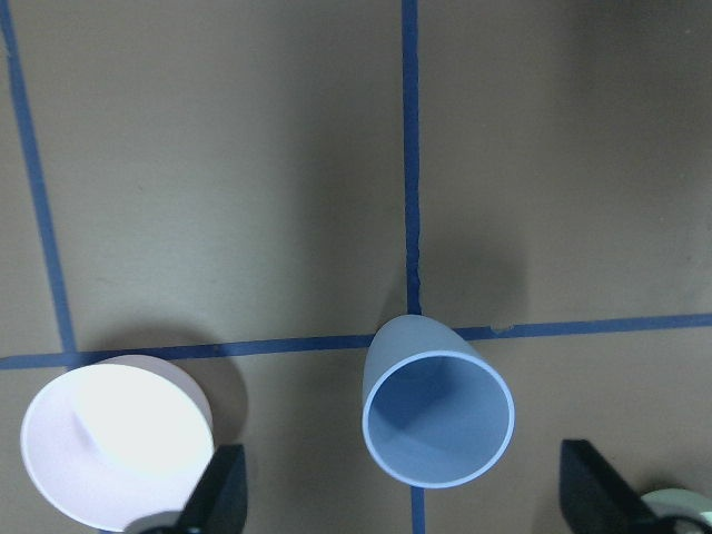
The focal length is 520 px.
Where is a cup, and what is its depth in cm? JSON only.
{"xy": [438, 406], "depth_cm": 33.6}
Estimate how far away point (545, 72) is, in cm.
32.2
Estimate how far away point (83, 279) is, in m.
0.341
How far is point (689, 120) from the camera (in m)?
0.333
